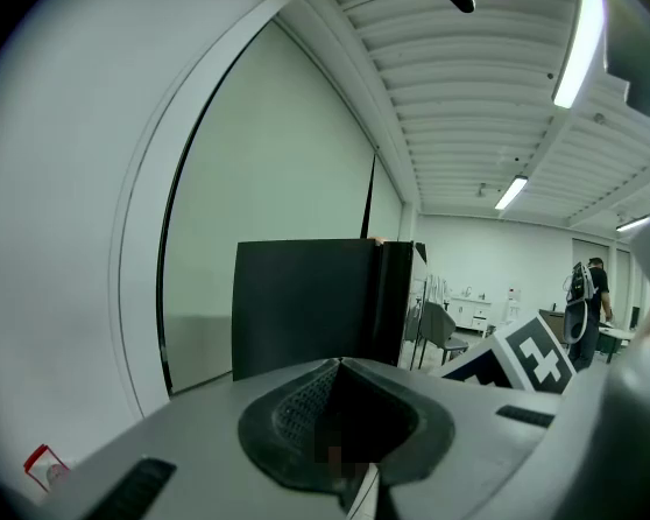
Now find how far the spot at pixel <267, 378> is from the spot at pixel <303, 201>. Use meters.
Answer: Around 1.079 m.
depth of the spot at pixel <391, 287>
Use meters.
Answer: Around 0.191 m.
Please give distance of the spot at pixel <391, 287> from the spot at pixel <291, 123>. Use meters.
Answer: Around 1.112 m.
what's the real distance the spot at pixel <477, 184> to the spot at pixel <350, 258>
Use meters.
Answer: Around 3.720 m.
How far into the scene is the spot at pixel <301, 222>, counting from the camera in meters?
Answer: Around 1.070 m.
